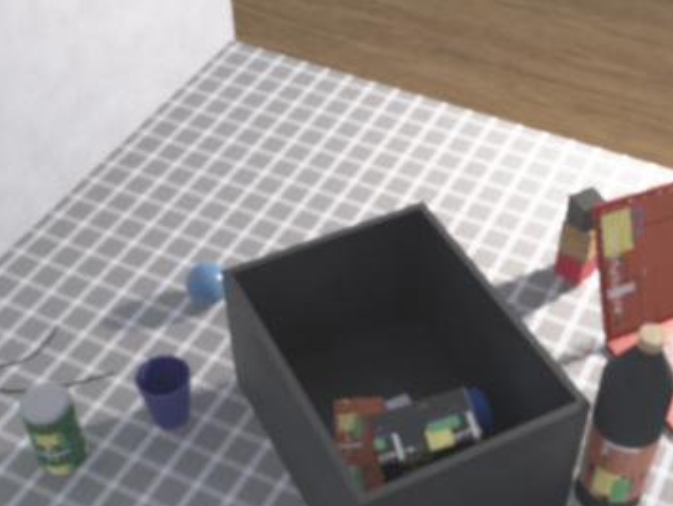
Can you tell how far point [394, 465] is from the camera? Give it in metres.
1.21
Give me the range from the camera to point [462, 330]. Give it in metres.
1.47
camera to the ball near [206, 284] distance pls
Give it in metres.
1.60
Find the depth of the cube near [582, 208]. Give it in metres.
1.56
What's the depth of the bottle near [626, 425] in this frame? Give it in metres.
1.22
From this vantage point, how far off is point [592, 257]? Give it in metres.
1.64
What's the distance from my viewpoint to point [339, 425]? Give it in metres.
1.32
